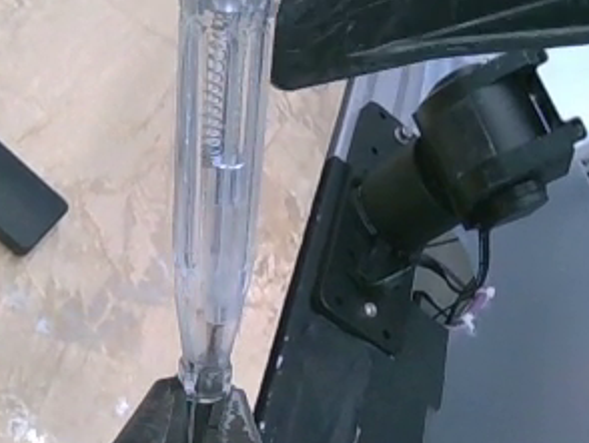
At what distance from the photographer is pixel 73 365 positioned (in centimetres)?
36.0

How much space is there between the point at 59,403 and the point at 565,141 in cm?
29.3

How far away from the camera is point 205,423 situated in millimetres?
129

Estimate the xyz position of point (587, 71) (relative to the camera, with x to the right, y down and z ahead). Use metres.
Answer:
(0.157, -0.080, 0.435)

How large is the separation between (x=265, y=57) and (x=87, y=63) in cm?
36.8

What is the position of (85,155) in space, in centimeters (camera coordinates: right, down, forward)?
(-11.4, -3.6, 42.1)

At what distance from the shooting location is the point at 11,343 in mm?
345

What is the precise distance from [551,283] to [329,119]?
0.800 feet

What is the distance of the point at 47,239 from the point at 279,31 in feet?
0.976

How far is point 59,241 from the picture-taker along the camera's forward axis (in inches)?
15.21

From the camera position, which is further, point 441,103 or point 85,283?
point 441,103

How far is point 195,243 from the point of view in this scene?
11.9 centimetres

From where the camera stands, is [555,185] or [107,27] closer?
[107,27]

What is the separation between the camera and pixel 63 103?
42.7 cm

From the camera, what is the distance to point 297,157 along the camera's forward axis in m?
0.537

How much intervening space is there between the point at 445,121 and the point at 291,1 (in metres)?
0.354

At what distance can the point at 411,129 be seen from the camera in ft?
2.080

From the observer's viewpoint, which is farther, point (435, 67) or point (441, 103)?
point (435, 67)

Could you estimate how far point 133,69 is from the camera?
474 mm

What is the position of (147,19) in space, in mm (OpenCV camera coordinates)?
(-95, -129, 502)

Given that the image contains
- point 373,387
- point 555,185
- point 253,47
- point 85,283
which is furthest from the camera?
point 555,185

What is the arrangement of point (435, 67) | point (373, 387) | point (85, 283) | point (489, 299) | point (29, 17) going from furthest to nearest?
point (435, 67) → point (489, 299) → point (373, 387) → point (29, 17) → point (85, 283)

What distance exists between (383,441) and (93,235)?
0.682 feet
